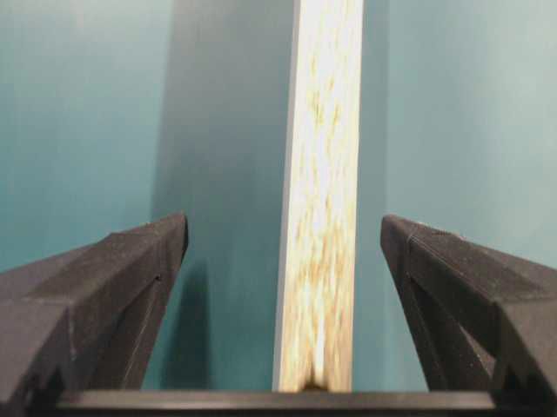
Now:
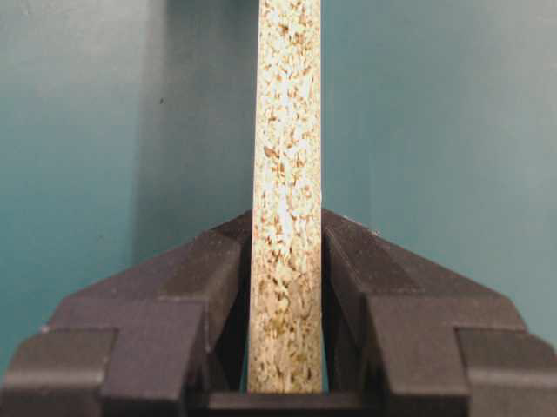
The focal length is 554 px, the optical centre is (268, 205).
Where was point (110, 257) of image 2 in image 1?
[138, 208]
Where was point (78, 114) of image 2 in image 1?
[111, 67]
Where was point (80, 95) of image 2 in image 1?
[113, 49]
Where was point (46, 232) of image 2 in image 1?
[75, 180]
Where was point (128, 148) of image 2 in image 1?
[159, 104]
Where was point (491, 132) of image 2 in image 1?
[508, 111]
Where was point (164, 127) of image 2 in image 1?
[195, 85]
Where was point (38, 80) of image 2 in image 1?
[72, 31]
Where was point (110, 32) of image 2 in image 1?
out of view
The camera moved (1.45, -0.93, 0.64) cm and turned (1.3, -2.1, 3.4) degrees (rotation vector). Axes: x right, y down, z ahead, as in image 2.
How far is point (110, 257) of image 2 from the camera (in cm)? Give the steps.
Match in image 1: (138, 208)
Lens distortion: small
With the camera's turn undone = (138, 208) rotated by (-1.3, 2.1, -3.4) degrees = (160, 228)
Parallax in x = 160 - 110 = 50 px
Pixels from centre = 160 - 268 = -108 px
Depth = (focal length · move right - pixels from centre · move ahead) / parallax = (554 · 1.45 - (-108) · 0.64) / 50 = (803.3 - (-69.12)) / 50 = 872.42 / 50 = 17.4 cm
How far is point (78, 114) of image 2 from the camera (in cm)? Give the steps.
Match in image 1: (111, 67)
Lens distortion: small
With the camera's turn undone = (111, 67) rotated by (-1.3, 2.1, -3.4) degrees = (126, 90)
Parallax in x = 126 - 78 = 48 px
Pixels from centre = 126 - 268 = -142 px
Depth = (focal length · move right - pixels from centre · move ahead) / parallax = (554 · 1.45 - (-142) · 0.64) / 48 = (803.3 - (-90.88)) / 48 = 894.18 / 48 = 18.6 cm
